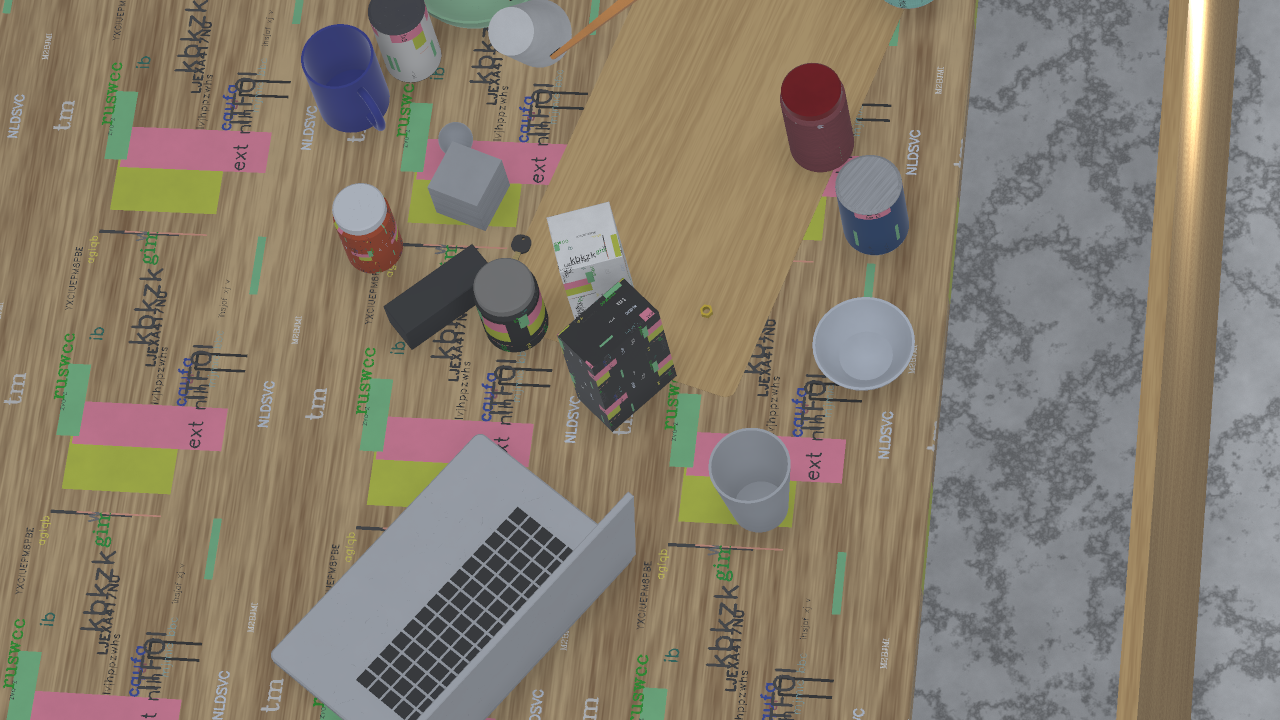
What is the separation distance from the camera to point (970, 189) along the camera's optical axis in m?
6.158

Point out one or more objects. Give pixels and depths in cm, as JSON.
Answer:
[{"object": "can", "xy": [872, 204], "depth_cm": 531.1}, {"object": "jar", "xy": [510, 305], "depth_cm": 531.8}]

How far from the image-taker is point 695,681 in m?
5.218

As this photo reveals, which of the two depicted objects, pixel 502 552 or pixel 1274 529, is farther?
pixel 1274 529

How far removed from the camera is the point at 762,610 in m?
5.243

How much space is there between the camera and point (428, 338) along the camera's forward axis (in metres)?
5.432

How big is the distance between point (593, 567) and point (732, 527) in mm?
206

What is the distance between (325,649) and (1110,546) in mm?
1132

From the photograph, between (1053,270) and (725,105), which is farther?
(1053,270)

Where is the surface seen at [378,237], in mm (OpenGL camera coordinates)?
(-293, 137, -5401)

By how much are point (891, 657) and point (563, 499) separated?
0.409 metres

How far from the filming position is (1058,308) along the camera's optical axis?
6.072 metres

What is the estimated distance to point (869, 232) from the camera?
5.351 metres

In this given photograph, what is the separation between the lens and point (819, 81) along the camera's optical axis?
5.351 metres

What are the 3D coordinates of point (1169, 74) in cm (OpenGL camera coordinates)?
(54.4, 29.3, -495.8)

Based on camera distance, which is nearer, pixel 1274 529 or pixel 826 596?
pixel 826 596

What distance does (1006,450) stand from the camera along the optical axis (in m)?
5.999

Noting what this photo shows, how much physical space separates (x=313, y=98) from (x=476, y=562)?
0.630m
